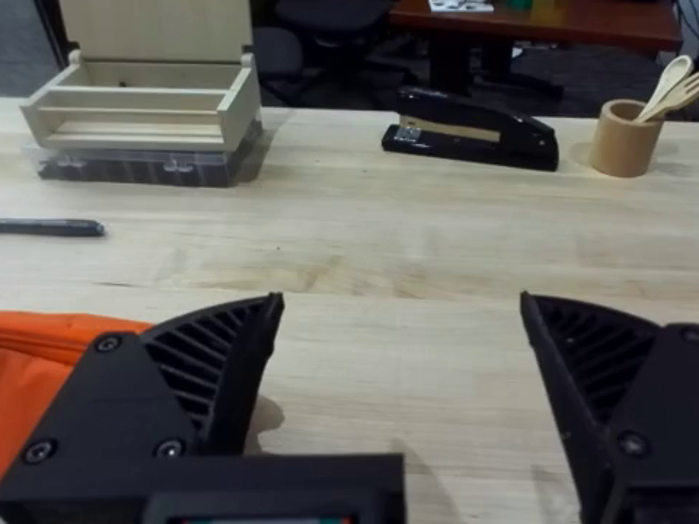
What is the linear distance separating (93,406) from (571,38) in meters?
1.630

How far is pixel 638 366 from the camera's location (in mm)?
125

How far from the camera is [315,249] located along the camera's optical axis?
44.6 centimetres

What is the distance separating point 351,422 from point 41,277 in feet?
0.913

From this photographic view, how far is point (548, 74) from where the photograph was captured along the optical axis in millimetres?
2494

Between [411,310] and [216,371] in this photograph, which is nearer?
[216,371]

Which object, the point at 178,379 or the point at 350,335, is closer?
the point at 178,379

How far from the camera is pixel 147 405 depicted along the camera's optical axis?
0.124 metres

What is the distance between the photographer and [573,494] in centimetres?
28.1

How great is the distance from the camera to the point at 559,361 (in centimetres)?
13.8

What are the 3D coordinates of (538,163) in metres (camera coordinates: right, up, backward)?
(0.190, 0.099, -0.522)

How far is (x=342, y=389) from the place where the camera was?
34.1cm

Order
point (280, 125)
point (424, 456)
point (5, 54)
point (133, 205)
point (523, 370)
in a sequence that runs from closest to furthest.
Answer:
point (424, 456)
point (523, 370)
point (133, 205)
point (280, 125)
point (5, 54)

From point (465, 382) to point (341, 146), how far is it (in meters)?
0.323

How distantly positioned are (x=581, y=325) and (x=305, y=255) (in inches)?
12.29

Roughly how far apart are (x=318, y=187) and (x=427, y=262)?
148 mm

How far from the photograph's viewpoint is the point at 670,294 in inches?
15.21

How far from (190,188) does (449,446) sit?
35.0 cm

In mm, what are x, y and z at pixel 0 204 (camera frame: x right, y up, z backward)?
(-317, 53, -515)

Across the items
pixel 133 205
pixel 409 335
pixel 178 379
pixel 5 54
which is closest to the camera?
pixel 178 379

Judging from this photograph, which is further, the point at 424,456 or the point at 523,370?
the point at 523,370

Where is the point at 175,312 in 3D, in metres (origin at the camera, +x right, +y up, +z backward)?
(-0.125, -0.036, -0.400)

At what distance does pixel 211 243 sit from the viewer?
1.505 ft
